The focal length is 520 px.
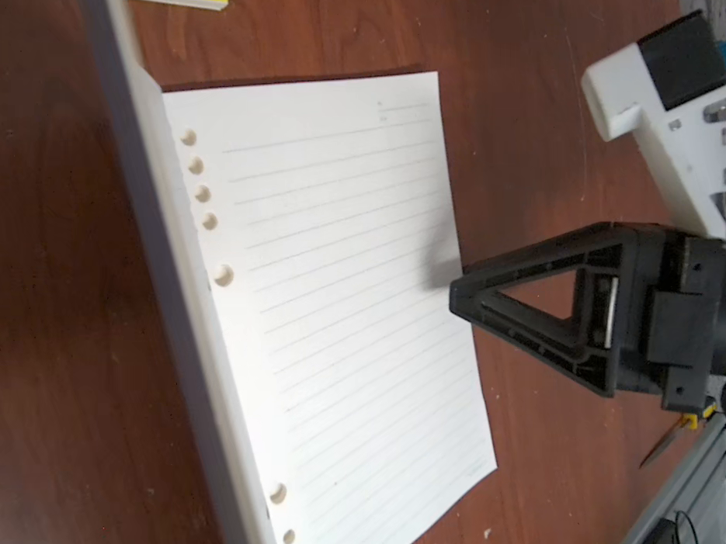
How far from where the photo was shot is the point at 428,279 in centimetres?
27.1

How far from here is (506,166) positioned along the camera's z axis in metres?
0.323

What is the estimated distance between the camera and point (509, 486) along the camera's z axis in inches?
12.73

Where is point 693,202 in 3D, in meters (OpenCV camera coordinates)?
(0.134, -0.026, 0.221)

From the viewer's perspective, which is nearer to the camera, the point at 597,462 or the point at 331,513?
the point at 331,513

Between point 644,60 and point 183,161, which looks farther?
point 644,60

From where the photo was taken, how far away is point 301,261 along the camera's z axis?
21.8cm

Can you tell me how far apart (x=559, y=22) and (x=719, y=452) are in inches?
19.84

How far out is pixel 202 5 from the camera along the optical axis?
0.628ft

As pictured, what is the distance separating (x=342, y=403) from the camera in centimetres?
23.2

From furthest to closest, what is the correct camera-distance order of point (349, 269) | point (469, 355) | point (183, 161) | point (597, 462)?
point (597, 462), point (469, 355), point (349, 269), point (183, 161)

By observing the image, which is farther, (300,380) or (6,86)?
(300,380)

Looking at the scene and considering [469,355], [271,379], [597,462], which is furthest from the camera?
[597,462]

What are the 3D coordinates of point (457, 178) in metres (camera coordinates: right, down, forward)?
(0.051, -0.047, 0.291)

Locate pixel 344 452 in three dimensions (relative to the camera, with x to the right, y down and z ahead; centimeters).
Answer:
(-0.9, 7.7, 23.3)

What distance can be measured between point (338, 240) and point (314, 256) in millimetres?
15

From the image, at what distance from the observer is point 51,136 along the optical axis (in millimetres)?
157

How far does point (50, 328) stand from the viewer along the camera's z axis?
0.509 ft

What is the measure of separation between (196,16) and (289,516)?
18.6 centimetres

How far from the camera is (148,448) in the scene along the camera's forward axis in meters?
0.175

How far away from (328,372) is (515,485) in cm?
17.2

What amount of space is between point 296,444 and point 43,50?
0.523 ft
